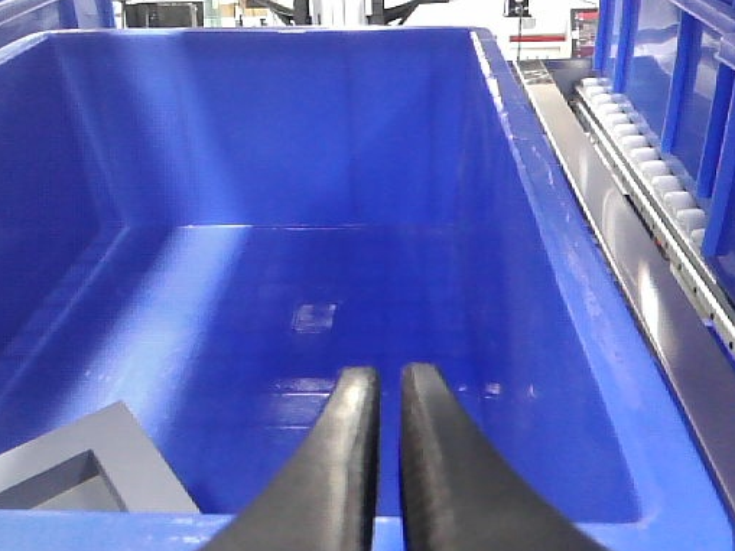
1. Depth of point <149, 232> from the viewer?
631 mm
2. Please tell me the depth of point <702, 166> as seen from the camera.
589 mm
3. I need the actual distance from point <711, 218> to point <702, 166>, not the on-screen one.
63 mm
